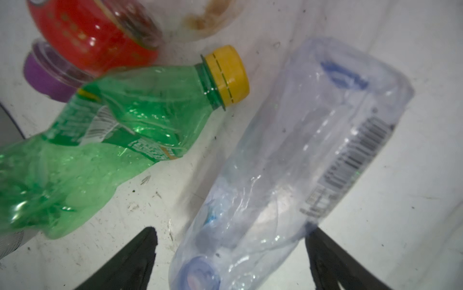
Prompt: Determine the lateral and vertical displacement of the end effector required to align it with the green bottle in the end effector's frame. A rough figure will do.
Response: Shift 0.05 m to the left and 0.06 m up.

